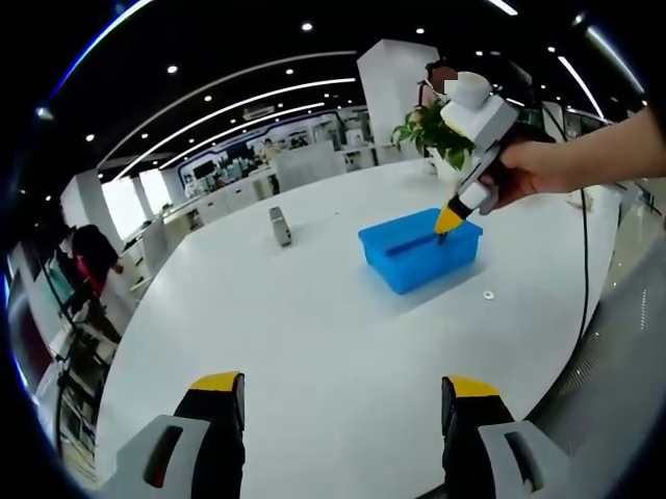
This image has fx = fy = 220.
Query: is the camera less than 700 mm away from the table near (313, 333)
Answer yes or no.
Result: yes
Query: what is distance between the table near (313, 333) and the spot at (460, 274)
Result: 226 mm
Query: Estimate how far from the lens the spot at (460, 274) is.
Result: 296 mm
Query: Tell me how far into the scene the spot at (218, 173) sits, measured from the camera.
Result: 4414 mm
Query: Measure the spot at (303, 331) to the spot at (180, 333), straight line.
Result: 258 mm
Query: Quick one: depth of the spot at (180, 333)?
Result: 314 mm
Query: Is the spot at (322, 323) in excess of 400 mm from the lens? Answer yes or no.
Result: no
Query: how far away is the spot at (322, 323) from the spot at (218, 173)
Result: 5728 mm
